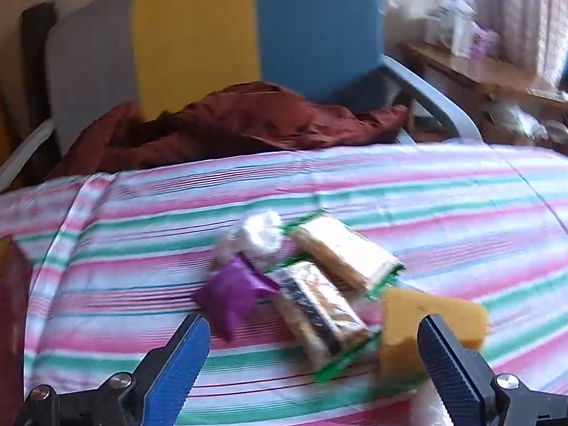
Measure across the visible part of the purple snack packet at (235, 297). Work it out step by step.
Physical size ~ 4.2 cm
Opposite edges: (213, 275), (249, 311)
Size in pixels = sqrt((249 - 213)**2 + (311 - 275)**2) = 51 px
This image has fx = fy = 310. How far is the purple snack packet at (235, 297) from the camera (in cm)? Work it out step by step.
Distance = focal length * physical size / size in pixels = 310 * 4.2 / 51 = 25.5 cm
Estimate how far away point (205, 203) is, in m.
0.356
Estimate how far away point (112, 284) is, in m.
0.266
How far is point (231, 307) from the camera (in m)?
0.231
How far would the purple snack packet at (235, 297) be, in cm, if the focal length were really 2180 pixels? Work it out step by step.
Distance = focal length * physical size / size in pixels = 2180 * 4.2 / 51 = 179.5 cm
